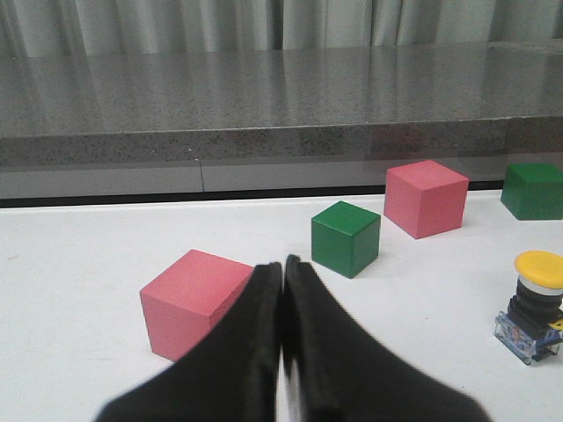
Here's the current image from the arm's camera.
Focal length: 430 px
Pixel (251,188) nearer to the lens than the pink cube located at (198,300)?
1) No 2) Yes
1) No
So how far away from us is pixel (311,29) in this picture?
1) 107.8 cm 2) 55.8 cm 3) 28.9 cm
1) 107.8 cm
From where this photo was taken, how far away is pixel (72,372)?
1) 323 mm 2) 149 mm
1) 323 mm
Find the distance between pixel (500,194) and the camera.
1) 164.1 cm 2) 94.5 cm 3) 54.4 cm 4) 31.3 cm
3) 54.4 cm
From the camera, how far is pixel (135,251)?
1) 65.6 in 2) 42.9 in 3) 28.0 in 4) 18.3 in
4) 18.3 in
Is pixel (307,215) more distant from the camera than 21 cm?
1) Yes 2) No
1) Yes
